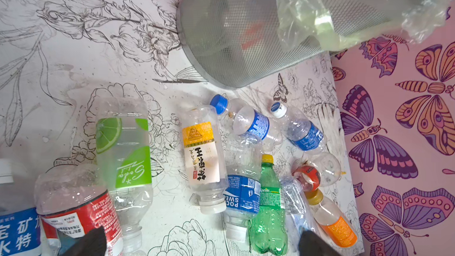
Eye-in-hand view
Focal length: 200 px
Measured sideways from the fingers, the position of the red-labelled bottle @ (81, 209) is ten centimetres to the left.
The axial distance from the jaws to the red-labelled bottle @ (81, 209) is six centimetres.
